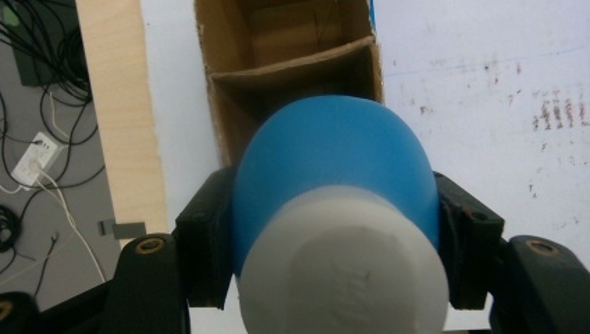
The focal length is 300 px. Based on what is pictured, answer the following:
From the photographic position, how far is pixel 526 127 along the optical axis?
0.317 metres

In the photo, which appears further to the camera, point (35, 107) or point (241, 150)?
point (35, 107)

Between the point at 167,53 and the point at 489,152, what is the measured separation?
37.7cm

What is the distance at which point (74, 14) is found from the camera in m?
0.962

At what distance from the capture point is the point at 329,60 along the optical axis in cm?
17.6

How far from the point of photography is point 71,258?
1.150 m

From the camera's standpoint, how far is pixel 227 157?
186mm

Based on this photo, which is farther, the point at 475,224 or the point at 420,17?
the point at 420,17

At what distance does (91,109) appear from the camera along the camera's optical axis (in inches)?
41.66

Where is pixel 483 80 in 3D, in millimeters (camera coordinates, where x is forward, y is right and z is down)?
(315, 198, -92)

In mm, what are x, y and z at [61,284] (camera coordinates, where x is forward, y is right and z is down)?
(1170, -912, 458)

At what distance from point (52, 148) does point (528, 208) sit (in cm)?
137.5

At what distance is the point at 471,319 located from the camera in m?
0.347

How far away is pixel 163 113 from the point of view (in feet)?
1.180

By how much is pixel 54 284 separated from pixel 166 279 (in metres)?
1.508

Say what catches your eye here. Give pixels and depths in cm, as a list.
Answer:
- box (223, 105): 18.9 cm
- cardboard divider (292, 64): 17.4 cm

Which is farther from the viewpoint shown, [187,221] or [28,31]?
[28,31]

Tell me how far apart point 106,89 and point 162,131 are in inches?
3.71
